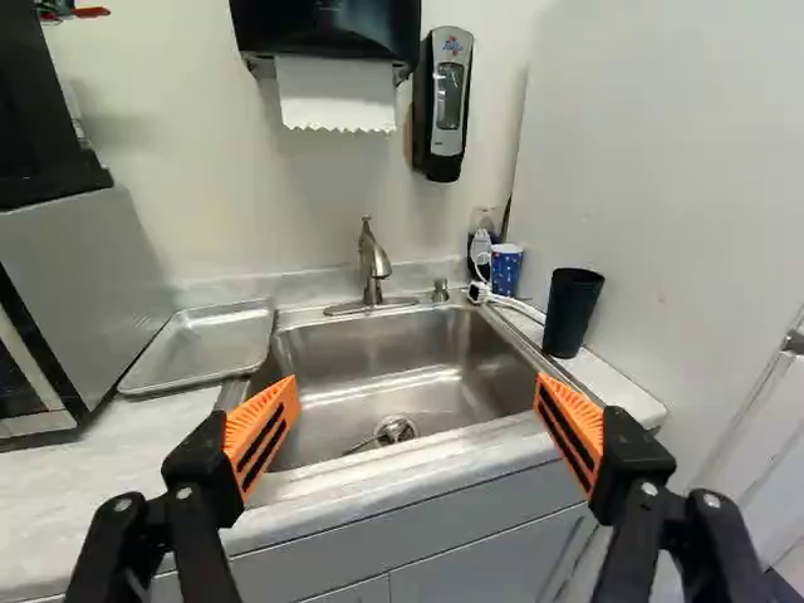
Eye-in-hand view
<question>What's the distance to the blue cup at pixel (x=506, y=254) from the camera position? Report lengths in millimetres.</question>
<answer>Roughly 793mm.</answer>
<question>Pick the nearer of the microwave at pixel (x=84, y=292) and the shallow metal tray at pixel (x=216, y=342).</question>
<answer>The microwave.</answer>
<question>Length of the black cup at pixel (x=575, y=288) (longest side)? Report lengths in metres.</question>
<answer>Roughly 0.179m.</answer>
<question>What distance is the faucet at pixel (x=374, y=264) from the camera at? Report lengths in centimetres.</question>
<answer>Roughly 57.6cm.</answer>
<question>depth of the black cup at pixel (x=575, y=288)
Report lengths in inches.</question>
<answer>Roughly 21.3in.</answer>
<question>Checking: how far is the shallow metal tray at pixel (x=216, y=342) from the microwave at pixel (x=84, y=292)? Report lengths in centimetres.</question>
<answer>Roughly 28.5cm.</answer>
